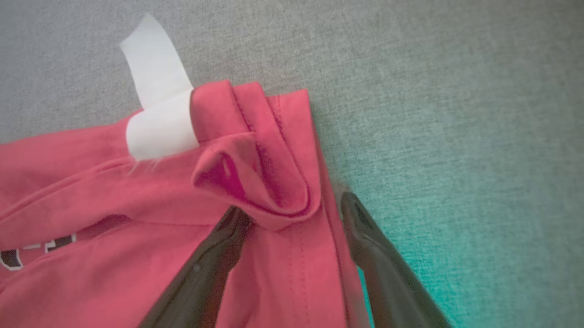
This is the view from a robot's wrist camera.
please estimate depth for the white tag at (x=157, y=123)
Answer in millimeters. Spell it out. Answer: ninety millimetres
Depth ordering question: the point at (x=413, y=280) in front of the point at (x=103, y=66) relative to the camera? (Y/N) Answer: Y
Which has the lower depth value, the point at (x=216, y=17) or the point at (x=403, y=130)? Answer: the point at (x=403, y=130)
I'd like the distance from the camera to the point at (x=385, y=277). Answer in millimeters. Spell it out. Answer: sixty-six millimetres
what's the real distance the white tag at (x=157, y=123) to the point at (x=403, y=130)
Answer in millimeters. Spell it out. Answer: one hundred one millimetres
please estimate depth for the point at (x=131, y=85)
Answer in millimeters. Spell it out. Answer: one hundred twenty-six millimetres
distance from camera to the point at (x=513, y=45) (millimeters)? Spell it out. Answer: eighty-nine millimetres
